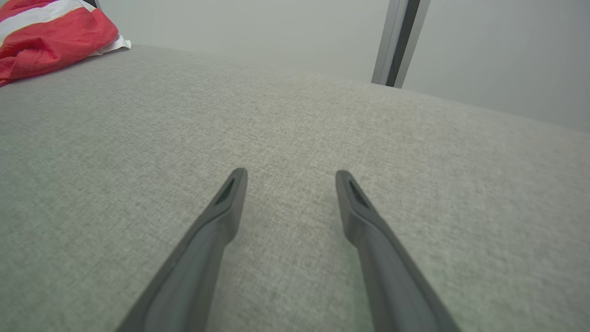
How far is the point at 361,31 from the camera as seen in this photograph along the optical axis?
479 mm

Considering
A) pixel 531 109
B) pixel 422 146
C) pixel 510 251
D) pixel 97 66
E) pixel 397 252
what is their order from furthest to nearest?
1. pixel 531 109
2. pixel 97 66
3. pixel 422 146
4. pixel 510 251
5. pixel 397 252

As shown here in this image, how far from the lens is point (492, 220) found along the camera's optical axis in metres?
0.104

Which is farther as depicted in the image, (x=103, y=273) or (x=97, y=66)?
(x=97, y=66)

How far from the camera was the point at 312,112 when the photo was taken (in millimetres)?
181

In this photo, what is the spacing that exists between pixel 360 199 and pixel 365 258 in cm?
2.4

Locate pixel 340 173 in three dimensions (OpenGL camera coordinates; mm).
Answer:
(21, -5, -102)

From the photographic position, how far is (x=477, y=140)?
160 millimetres

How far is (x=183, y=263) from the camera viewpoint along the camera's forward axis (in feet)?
0.203

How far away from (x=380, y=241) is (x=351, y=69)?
535 mm

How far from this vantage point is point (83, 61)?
0.299m

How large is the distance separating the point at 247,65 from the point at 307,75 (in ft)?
0.268

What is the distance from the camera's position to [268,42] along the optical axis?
23.01 inches

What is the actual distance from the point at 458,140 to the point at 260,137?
14.0cm

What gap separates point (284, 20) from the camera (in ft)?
1.752

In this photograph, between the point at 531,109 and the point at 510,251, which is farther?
the point at 531,109

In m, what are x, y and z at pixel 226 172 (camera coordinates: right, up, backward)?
(-0.037, -0.005, -0.125)

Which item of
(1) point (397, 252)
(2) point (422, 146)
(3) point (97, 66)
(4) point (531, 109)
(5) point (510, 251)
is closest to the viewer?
(1) point (397, 252)

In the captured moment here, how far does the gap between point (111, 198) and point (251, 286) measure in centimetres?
8.5

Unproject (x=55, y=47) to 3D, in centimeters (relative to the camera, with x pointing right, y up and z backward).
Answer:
(-29.1, 14.1, -25.7)

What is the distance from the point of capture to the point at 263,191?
115 mm

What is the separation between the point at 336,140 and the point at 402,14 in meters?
0.446

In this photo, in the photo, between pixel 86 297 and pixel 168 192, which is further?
pixel 168 192
